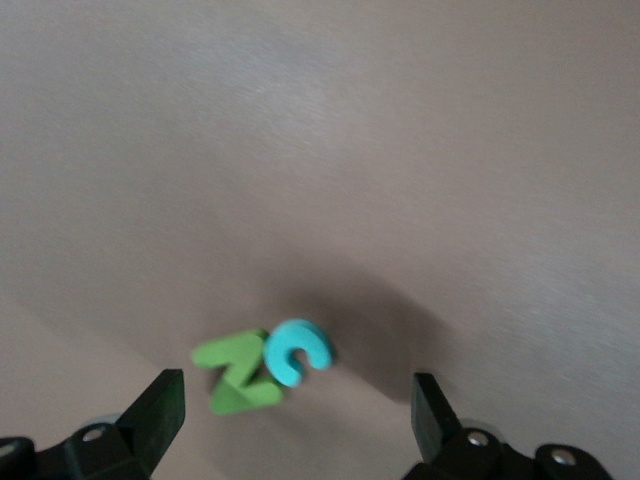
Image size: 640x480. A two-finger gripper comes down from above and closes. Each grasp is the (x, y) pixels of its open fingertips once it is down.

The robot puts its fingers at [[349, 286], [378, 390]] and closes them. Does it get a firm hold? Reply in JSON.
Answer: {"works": false, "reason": "misses"}

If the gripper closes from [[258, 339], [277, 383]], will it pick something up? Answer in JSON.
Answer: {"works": false, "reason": "too_narrow"}

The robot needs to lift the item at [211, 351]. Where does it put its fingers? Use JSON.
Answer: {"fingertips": [[247, 301], [287, 419]]}

